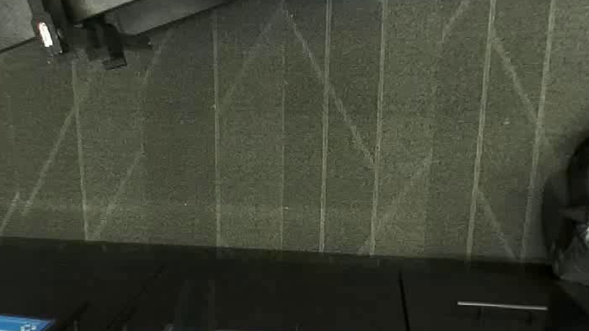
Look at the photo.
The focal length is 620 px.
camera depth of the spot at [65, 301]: 1002 mm.
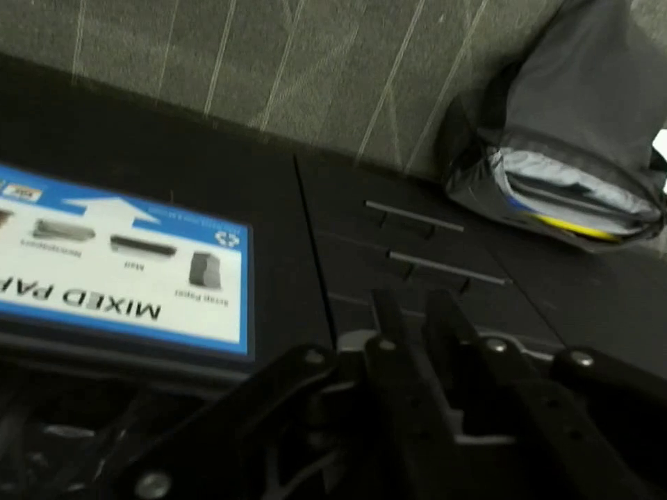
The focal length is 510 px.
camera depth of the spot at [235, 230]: 557 mm.
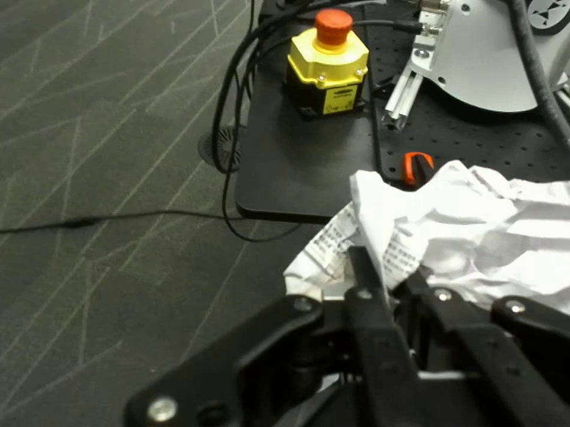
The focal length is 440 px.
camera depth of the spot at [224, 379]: 92 mm.
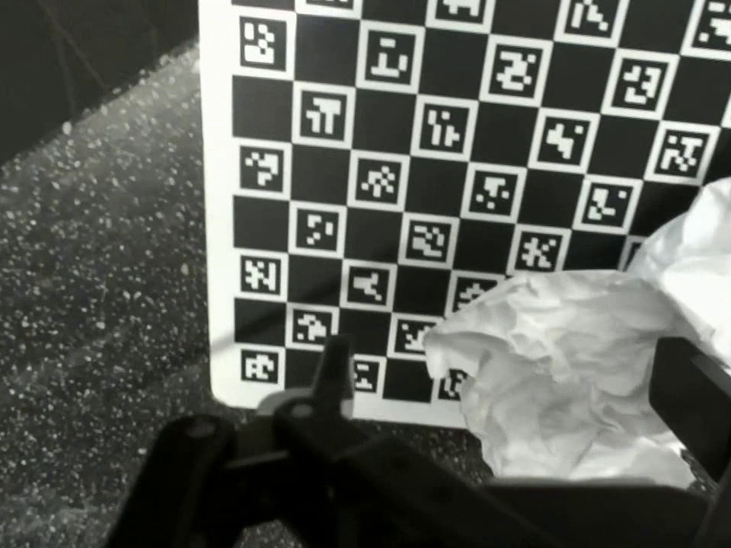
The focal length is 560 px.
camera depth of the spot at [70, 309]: 240 mm.
